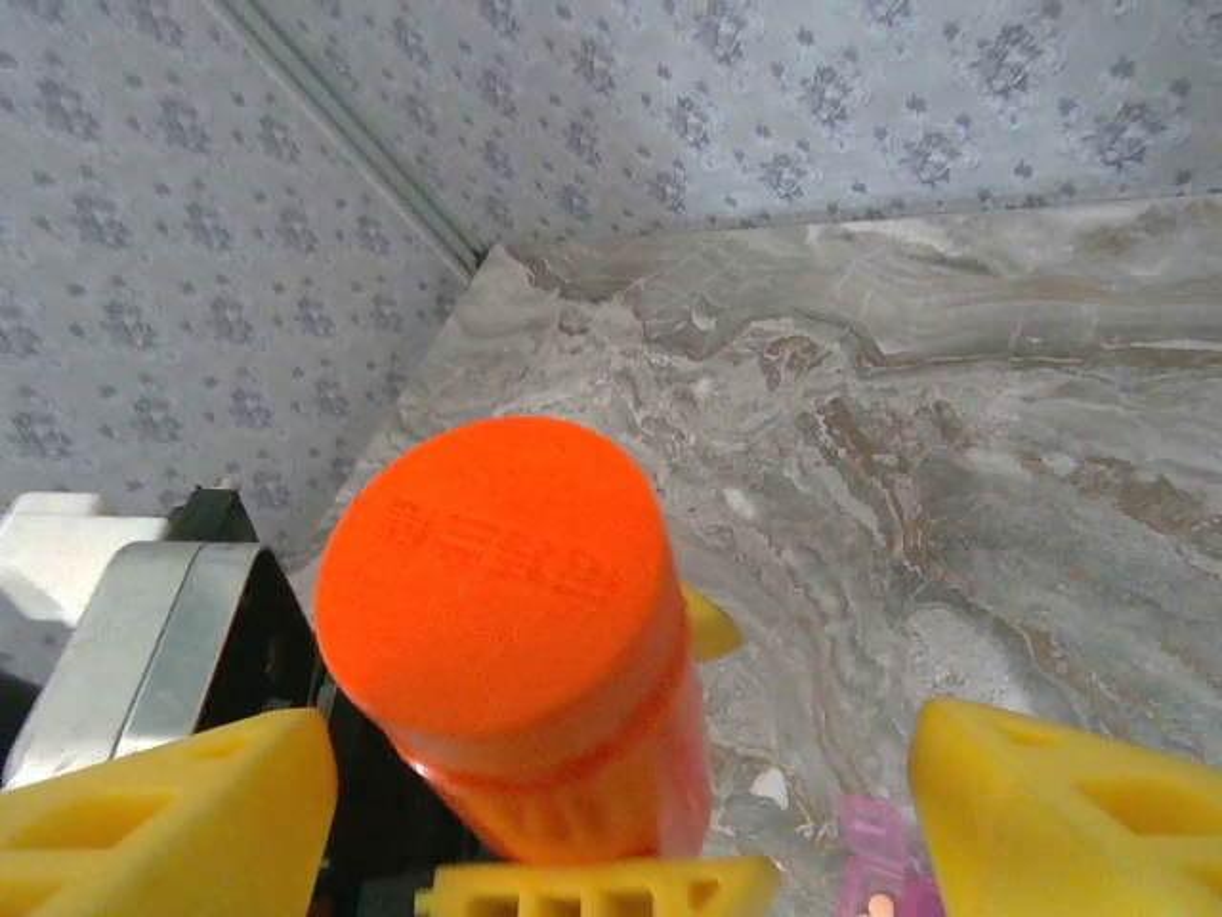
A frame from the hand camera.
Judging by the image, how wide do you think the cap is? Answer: 4.8 cm
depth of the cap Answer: 9.9 cm
